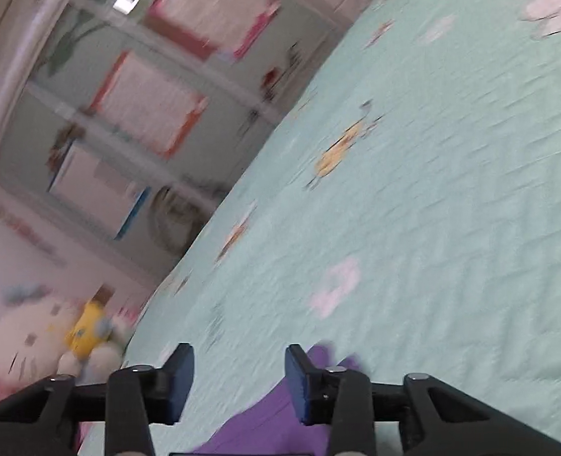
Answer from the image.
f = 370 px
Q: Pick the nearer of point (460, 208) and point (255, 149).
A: Point (460, 208) is closer to the camera.
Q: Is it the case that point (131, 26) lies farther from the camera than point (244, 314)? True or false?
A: true
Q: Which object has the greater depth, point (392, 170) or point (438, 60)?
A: Point (438, 60) lies farther out.
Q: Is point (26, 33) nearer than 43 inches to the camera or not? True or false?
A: false
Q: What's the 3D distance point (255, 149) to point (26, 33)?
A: It's about 68.0 inches.
